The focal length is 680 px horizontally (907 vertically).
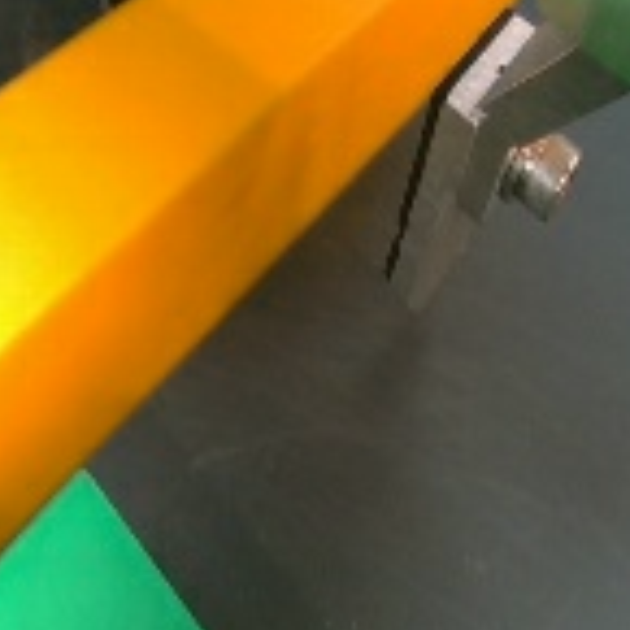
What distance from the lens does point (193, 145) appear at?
0.113m

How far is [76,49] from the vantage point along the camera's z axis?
0.121m

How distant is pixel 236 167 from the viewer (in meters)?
0.120

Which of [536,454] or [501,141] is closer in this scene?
[501,141]

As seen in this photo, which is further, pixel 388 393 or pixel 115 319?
pixel 388 393

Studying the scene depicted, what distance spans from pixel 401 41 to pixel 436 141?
0.043 meters

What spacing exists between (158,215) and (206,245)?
0.058 feet

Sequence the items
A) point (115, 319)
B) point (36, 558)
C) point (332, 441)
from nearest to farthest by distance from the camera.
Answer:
point (36, 558) < point (115, 319) < point (332, 441)

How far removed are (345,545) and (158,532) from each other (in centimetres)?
3.3

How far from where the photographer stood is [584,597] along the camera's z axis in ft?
0.413

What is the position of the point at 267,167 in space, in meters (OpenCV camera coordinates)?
(-0.009, -0.021, 0.129)

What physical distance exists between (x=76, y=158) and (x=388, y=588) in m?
0.076

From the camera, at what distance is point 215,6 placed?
0.431 feet

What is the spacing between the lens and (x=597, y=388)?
146 mm

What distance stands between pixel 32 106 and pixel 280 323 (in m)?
0.059

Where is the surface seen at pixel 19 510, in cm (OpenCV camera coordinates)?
(-5.1, 2.5, 11.4)

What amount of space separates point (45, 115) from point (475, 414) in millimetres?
92

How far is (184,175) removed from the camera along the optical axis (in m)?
0.110

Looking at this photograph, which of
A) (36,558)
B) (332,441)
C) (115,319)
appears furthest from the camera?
(332,441)

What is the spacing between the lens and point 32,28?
0.157m

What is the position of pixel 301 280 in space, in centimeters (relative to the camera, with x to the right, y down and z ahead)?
(-0.3, -0.6, 15.0)

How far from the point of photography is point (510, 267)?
158 mm
